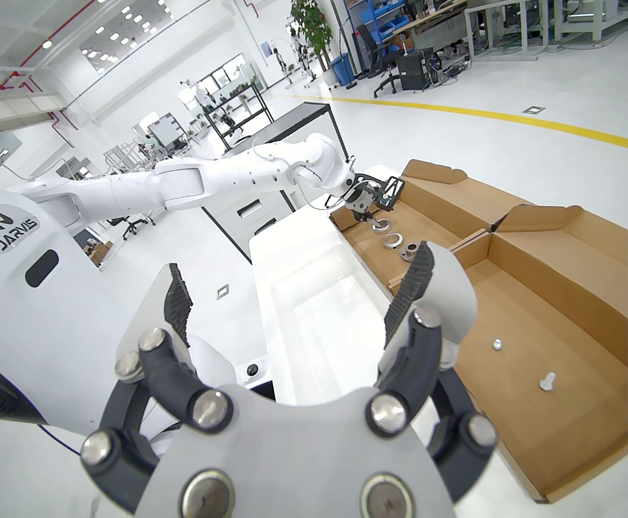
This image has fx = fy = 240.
[request] farther from camera: the small bolt located at (546,379) or point (422,235)?
[reply] Point (422,235).
[request] Need depth of point (353,308) from the camera. Give it in m.
[reply] Approximately 0.51 m.
[request] So how much further back is point (49,109) than the nut located at (497,344), then in m?
[reply] Approximately 4.13 m.
[request] Tell which is farther away: point (523,65) or point (133,110).
[reply] Point (133,110).
[request] What margin of depth does point (57,109) have over point (484,145) in m?
[reply] Approximately 2.92 m.
